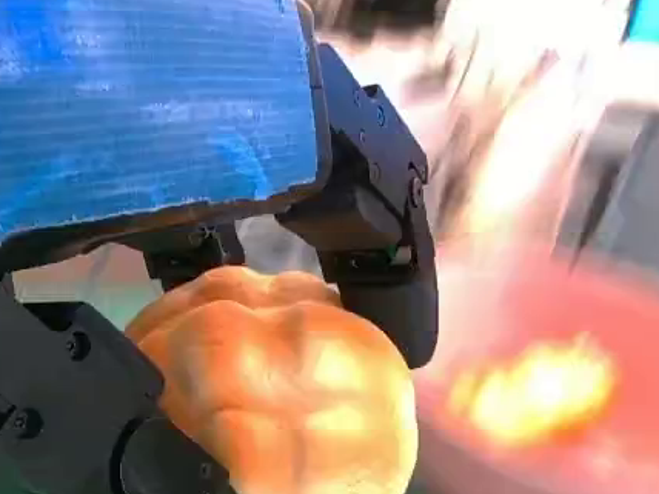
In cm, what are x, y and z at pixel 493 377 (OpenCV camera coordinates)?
(9.1, 7.3, 33.3)

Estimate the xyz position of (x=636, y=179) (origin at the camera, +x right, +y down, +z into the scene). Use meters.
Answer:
(0.502, -0.110, 0.999)

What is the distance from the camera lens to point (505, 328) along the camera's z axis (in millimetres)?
365

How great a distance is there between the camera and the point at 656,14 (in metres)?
1.162

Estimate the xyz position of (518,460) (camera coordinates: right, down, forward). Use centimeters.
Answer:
(6.6, 7.5, 20.8)

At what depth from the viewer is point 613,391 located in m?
0.342

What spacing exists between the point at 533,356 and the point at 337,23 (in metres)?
1.277

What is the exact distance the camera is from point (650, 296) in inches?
13.56

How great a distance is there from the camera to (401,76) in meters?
1.366

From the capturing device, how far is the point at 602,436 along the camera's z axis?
0.330m

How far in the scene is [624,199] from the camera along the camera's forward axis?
40.10 inches

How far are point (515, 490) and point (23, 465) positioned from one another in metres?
0.184

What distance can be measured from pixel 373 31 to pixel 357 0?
0.265ft

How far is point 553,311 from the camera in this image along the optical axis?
36.5 centimetres

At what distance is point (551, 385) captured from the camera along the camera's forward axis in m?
0.318

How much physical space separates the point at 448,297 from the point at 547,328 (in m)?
0.066
